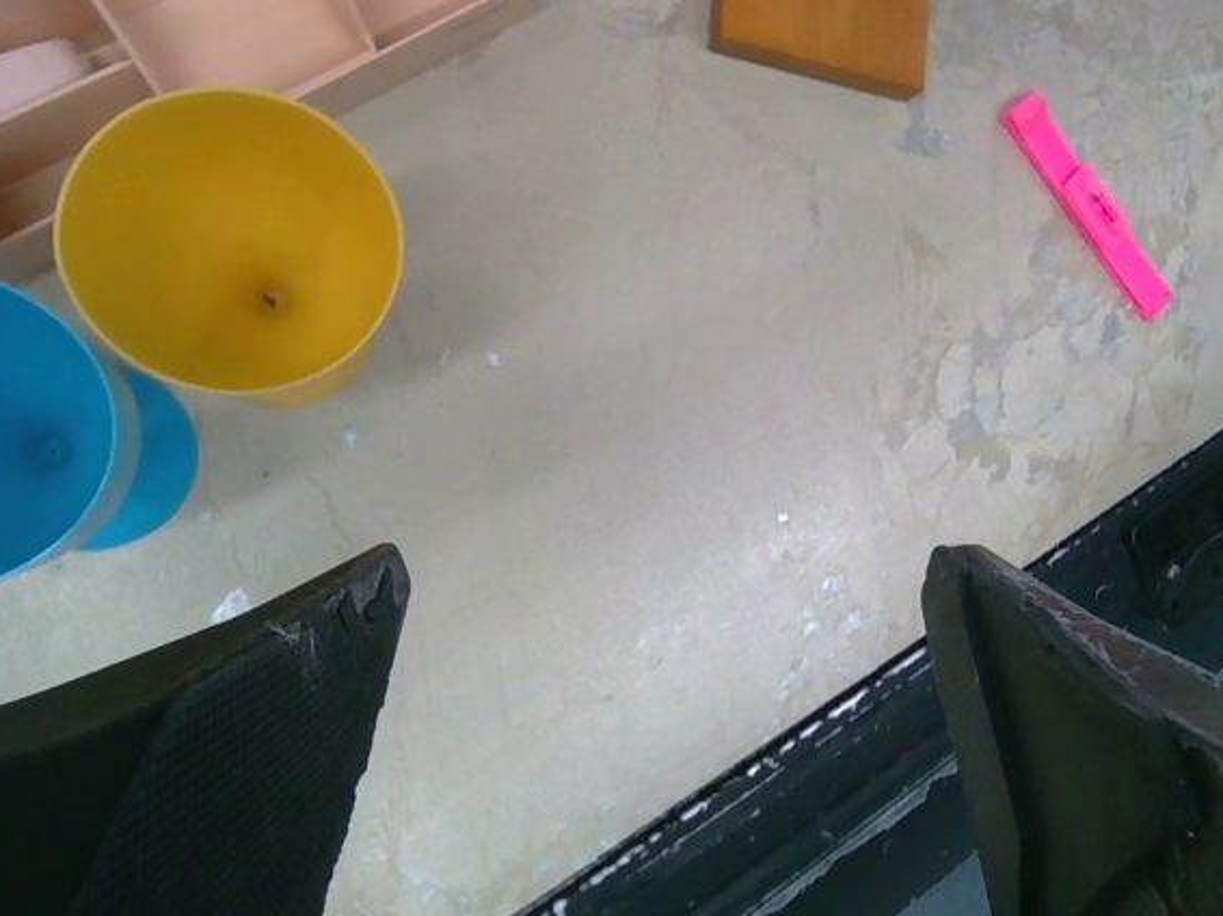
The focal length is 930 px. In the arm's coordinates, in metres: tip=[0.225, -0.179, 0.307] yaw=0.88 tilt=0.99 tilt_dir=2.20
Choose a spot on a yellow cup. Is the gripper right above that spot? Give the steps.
Yellow cup: at (225, 234)
Spot straight below the gripper: (477, 531)
Error right in the image ≈ -0.096 m
Error up in the image ≈ 0.101 m
Image right, in the arm's axes = (cos(yaw), sin(yaw)) = (cos(0.88), sin(0.88)) = (0.637, 0.771)
Image up, in the arm's axes = (-sin(yaw), cos(yaw)) = (-0.771, 0.637)
Move = error right * image right + error up * image up = -0.096 * (0.637, 0.771) + 0.101 * (-0.771, 0.637) = (-0.139, -0.010) m
Target = tip + move = (0.225, -0.179) + (-0.139, -0.010) = (0.086, -0.189) m
Length of the move = sqrt((-0.139)^2 + (-0.010)^2) = 0.139 m
Lined up (within 0.02 m)? 0.139 >= 0.02, so no
